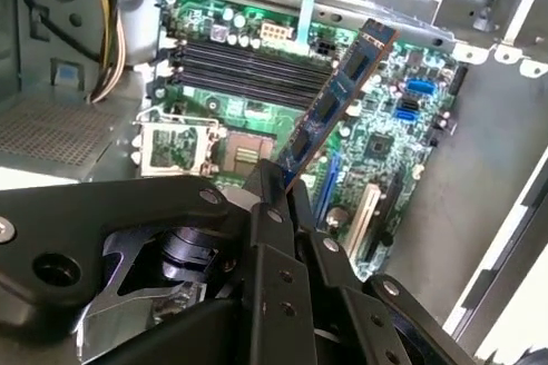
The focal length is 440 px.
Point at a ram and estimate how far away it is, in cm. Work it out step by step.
Location: (343, 88)
Opposite edges: (283, 167), (385, 25)
Size in pixels = sqrt((385 - 283)^2 + (167 - 25)^2) = 175 px
Actual size ≈ 5.6 cm
Distance = focal length * actual size / size in pixels = 440 * 5.6 / 175 = 14.1 cm
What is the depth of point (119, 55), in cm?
34.1
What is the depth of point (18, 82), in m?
0.346
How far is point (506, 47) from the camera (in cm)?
20.8
